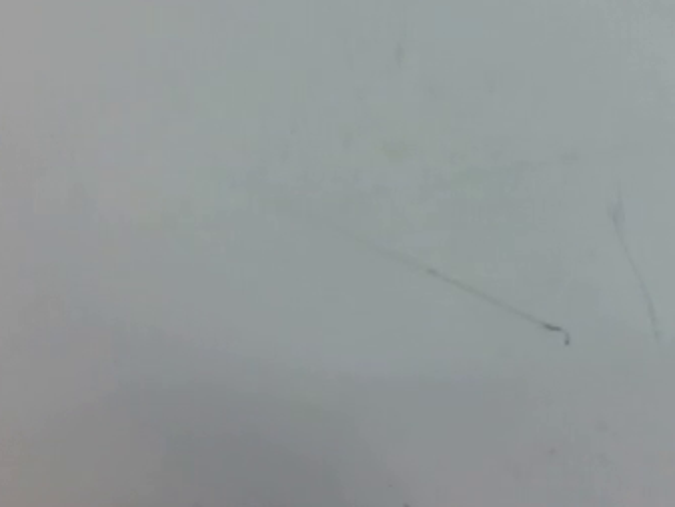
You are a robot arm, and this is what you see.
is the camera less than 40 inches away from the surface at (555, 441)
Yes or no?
Yes
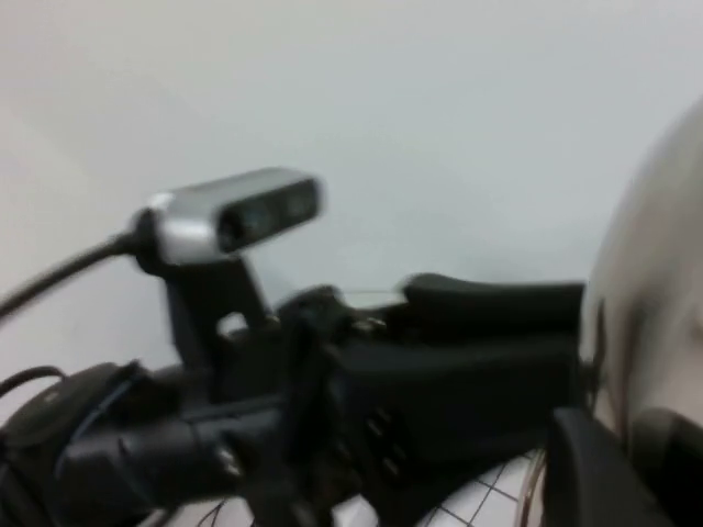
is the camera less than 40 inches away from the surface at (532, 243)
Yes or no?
Yes
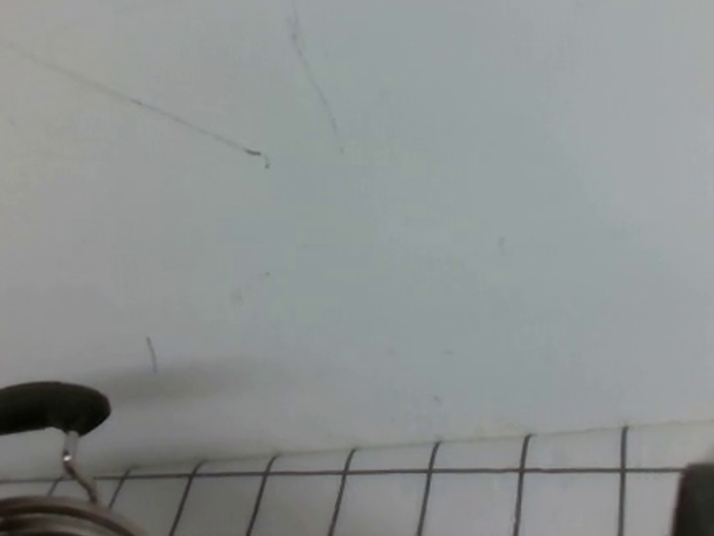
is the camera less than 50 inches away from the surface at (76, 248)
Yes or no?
Yes
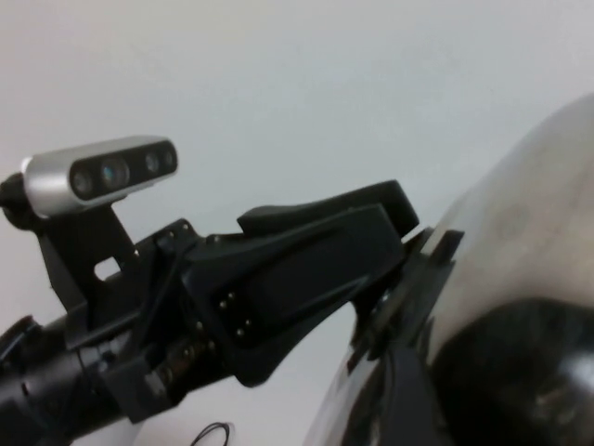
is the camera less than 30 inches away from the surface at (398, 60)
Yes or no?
Yes
